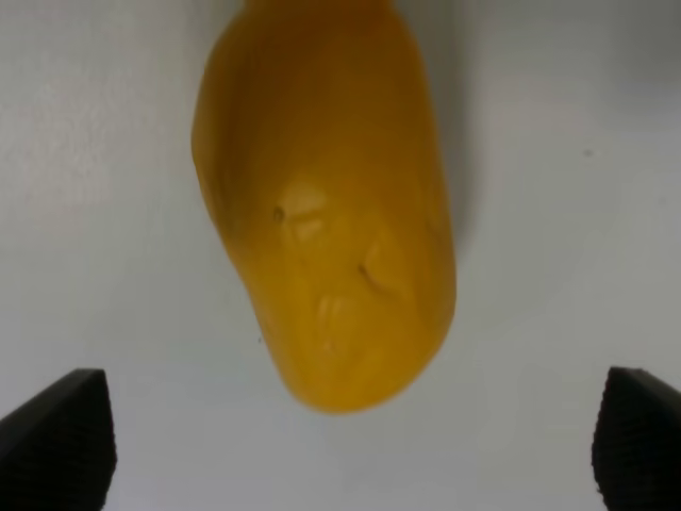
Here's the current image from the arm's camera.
camera depth of the spot at pixel (571, 308) (cm): 19
camera-nearest of the spot at pixel (599, 369) and the spot at pixel (404, 263): spot at pixel (404, 263)
lens-to-spot at pixel (72, 229) distance (cm): 16
the spot at pixel (599, 369)–the spot at pixel (72, 229) distance (cm): 16
estimated 3D distance, the spot at pixel (571, 308) to the spot at pixel (339, 332) (cm): 9
depth reading for the spot at pixel (339, 332) (cm): 13
